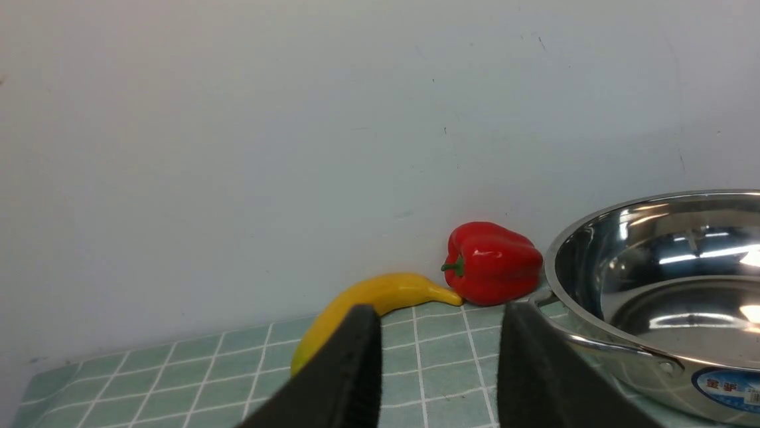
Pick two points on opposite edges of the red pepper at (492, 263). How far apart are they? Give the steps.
Real span: about 7.9 cm
Endpoints: (482, 305), (502, 227)
Span in the image = sqrt((502 - 482)^2 + (305 - 227)^2) = 81 px
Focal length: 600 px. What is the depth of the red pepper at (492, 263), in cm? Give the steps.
Distance = focal length * real span / span in the image = 600 * 7.9 / 81 = 58.5 cm
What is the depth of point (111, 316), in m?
0.64
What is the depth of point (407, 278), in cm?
63.4
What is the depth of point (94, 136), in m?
0.56
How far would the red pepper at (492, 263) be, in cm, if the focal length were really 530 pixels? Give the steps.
Distance = focal length * real span / span in the image = 530 * 7.9 / 81 = 51.7 cm
